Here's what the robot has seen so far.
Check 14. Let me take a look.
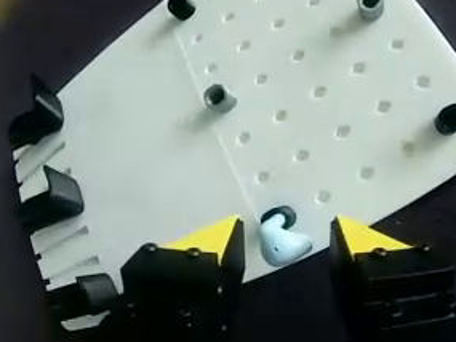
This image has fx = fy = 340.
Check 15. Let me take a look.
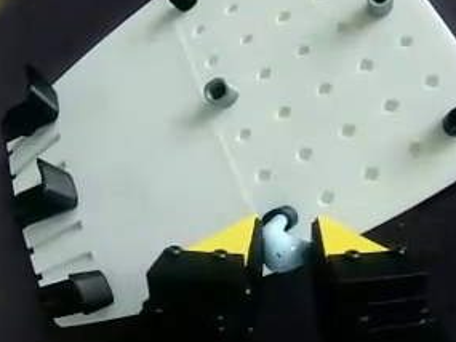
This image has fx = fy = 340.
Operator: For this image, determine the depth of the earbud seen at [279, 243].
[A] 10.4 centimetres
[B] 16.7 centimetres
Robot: A
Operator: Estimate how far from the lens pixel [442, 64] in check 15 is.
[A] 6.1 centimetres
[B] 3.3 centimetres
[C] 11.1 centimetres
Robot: C
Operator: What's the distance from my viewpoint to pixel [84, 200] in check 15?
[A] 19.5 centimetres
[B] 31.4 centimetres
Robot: A
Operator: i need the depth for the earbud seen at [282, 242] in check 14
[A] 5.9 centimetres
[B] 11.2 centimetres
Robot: B
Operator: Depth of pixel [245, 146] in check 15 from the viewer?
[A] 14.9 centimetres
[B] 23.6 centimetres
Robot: A
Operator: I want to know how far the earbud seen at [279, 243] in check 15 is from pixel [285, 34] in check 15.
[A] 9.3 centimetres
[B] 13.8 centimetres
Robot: A
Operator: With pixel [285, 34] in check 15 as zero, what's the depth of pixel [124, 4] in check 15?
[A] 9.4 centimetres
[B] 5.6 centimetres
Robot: B
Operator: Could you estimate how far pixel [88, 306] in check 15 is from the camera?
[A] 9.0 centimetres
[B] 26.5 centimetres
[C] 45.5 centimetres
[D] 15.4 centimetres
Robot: D
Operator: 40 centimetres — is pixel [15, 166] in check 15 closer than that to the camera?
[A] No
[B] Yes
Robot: B
